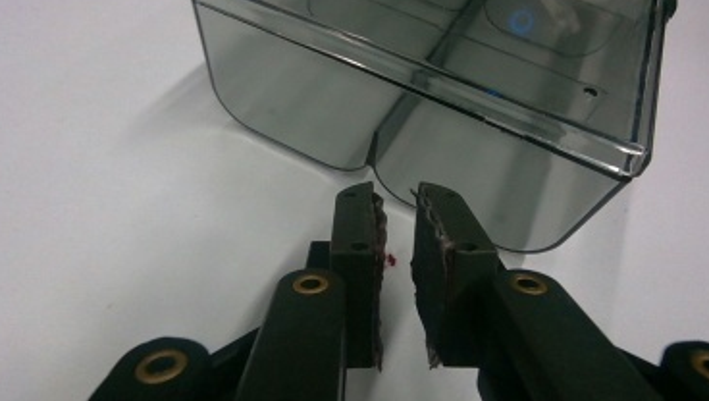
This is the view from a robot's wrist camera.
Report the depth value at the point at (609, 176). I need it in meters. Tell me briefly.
The depth of the point at (609, 176) is 0.094 m.
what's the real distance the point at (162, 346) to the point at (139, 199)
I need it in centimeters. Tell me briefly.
The estimated distance from the point at (139, 199) to the point at (162, 346) is 8.3 cm.
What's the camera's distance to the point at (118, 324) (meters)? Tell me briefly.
From the viewpoint of this photo, the point at (118, 324) is 0.109 m away.
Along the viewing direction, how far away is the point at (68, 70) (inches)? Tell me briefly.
The point at (68, 70) sits 6.3 in from the camera.
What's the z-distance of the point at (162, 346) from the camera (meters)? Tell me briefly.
From the lens, the point at (162, 346) is about 0.061 m away.
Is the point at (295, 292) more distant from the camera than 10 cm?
No.
